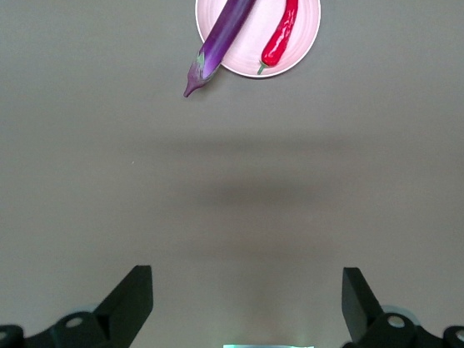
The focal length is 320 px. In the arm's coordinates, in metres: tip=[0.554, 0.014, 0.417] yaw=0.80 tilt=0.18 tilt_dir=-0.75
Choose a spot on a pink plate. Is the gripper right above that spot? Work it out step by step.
Pink plate: at (243, 56)
Spot straight below the gripper: (262, 124)
Gap right in the image ≈ -0.028 m
Gap up in the image ≈ 0.116 m
Image right, in the arm's axes = (cos(yaw), sin(yaw)) = (cos(0.80), sin(0.80)) = (0.697, 0.717)
Image up, in the arm's axes = (-sin(yaw), cos(yaw)) = (-0.717, 0.697)
Move = gap right × image right + gap up × image up = -0.028 × (0.697, 0.717) + 0.116 × (-0.717, 0.697) = (-0.103, 0.061) m
Target = tip + move = (0.554, 0.014) + (-0.103, 0.061) = (0.451, 0.075) m
Length of the move = √((-0.103)² + 0.061²) = 0.120 m
Lined up (within 0.02 m)? 0.120 ≥ 0.02, so no
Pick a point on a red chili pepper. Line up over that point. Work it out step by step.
Red chili pepper: at (276, 46)
Spot straight below the gripper: (262, 124)
Gap right in the image ≈ 0.027 m
Gap up in the image ≈ 0.131 m
Image right, in the arm's axes = (cos(yaw), sin(yaw)) = (cos(0.80), sin(0.80)) = (0.697, 0.717)
Image up, in the arm's axes = (-sin(yaw), cos(yaw)) = (-0.717, 0.697)
Move = gap right × image right + gap up × image up = 0.027 × (0.697, 0.717) + 0.131 × (-0.717, 0.697) = (-0.075, 0.111) m
Target = tip + move = (0.554, 0.014) + (-0.075, 0.111) = (0.479, 0.125) m
Length of the move = √((-0.075)² + 0.111²) = 0.134 m
Lined up to begin with (within 0.02 m)? 0.134 ≥ 0.02, so no
